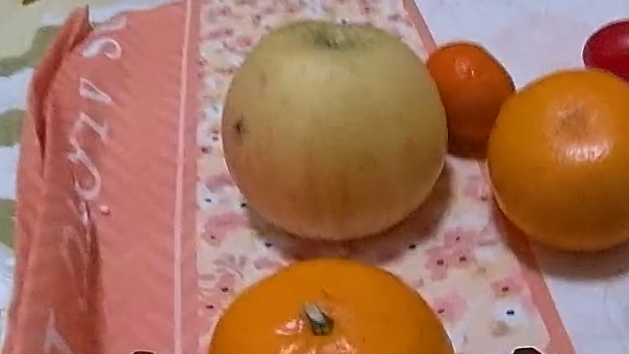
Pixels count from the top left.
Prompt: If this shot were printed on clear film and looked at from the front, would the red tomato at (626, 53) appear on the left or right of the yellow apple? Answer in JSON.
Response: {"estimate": "right"}

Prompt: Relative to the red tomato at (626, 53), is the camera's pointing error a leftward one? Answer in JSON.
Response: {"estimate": "yes"}

